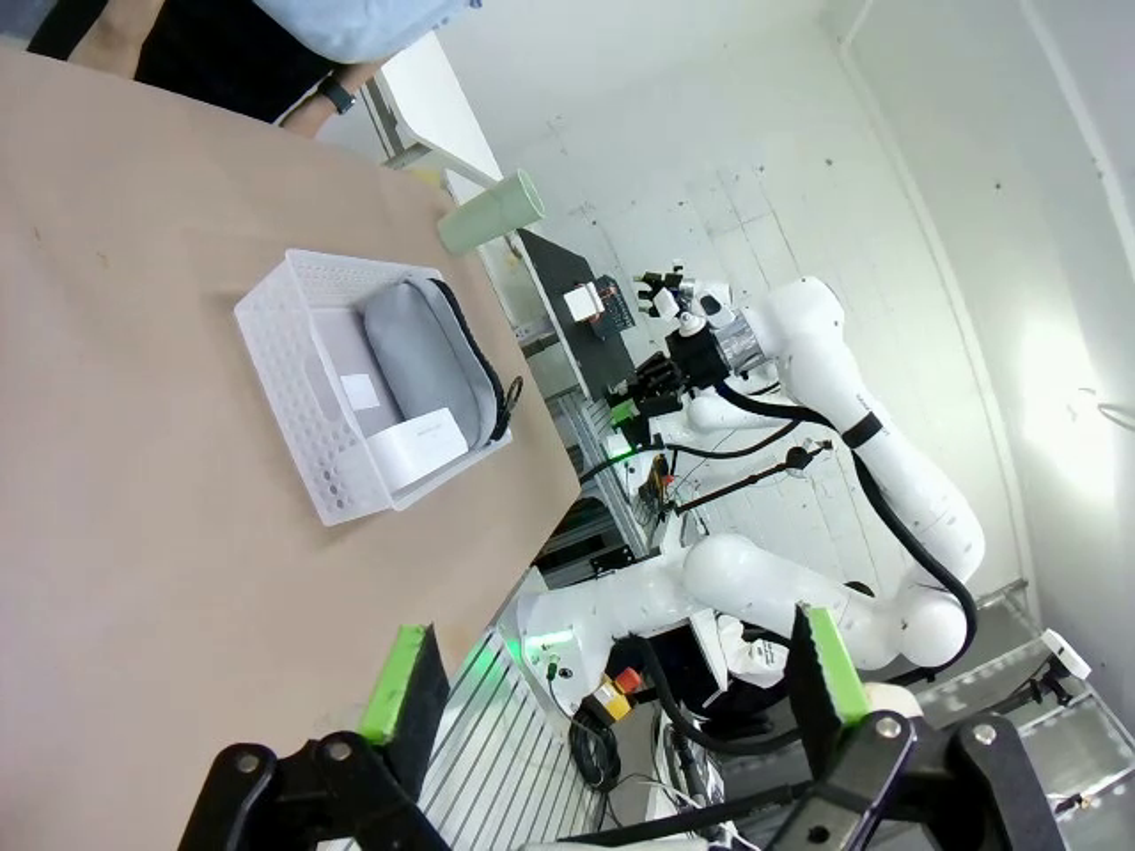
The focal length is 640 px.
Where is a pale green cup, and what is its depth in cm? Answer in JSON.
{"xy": [493, 213], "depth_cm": 96.3}
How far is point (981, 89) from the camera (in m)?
2.04
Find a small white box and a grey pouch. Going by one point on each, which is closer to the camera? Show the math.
Small white box: pixel (428, 445), depth ≈ 53.6 cm
Grey pouch: pixel (422, 351), depth ≈ 63.9 cm
Compare the depths: 53.6 < 63.9
Closer to the camera: small white box
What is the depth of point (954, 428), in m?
3.11
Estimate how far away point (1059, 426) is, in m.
2.44
